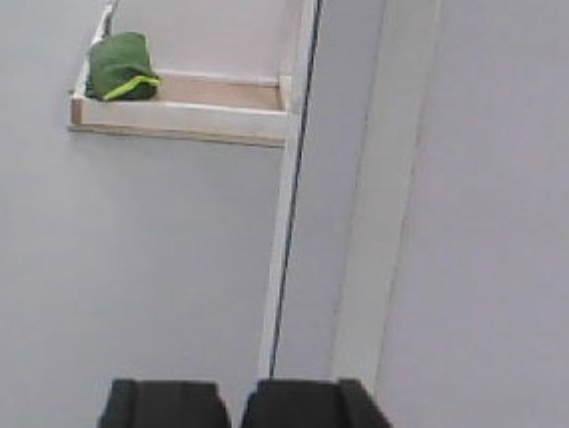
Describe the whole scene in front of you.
I'm facing pale, greyish surfaces, with a shallow white-edged tray or shelf near the upper left holding a soft-looking green item. Long, pale strips and a thin dark line run up the view beside it. Two dark gripper fingers show at the bottom edge.
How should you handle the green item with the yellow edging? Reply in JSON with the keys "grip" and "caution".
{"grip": "Close the fingers gently around its middle, since it looks soft", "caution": "Lift it clear of the raised rim before moving away"}
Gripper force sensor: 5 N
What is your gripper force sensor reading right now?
It reads 5 N.
Work out how far the spot at pixel (354, 175) is from the camera's viewpoint.
roughly 53.0cm
How far away does the point at pixel (398, 63) sit from the point where this was shot?
roughly 50.7cm
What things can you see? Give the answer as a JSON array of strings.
["green item with a yellow-green edge", "shallow white-edged tray or shelf", "pale wall-like surfaces", "long pale strips", "thin dark line", "two dark gripper fingers"]
